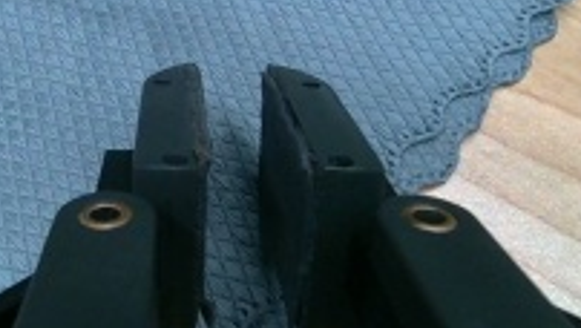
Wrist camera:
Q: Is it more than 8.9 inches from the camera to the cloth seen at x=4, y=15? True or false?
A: false
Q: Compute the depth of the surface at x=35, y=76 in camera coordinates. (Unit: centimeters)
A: 12
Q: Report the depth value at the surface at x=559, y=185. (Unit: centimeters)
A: 12
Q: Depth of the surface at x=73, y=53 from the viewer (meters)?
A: 0.12
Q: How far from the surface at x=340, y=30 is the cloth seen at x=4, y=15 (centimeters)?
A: 7
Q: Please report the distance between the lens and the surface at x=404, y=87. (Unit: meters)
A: 0.12
